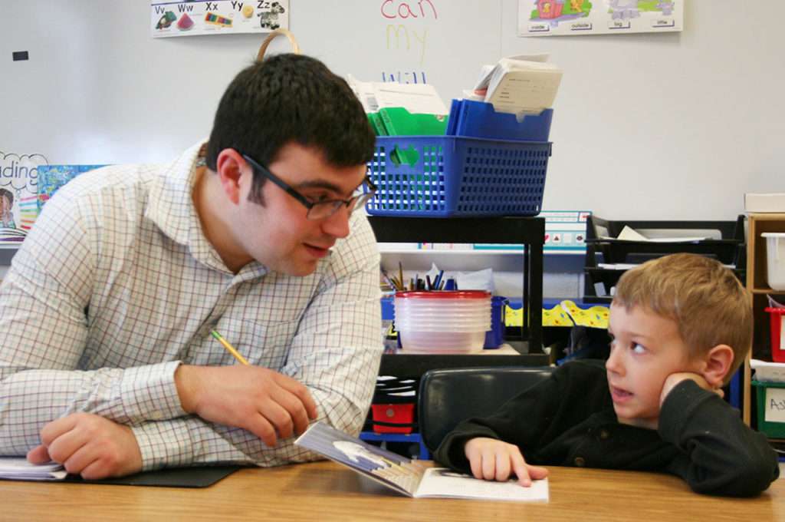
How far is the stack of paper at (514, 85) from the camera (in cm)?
155.5
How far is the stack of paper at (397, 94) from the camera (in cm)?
162.9
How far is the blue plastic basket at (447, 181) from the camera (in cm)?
159.6
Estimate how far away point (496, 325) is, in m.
1.78
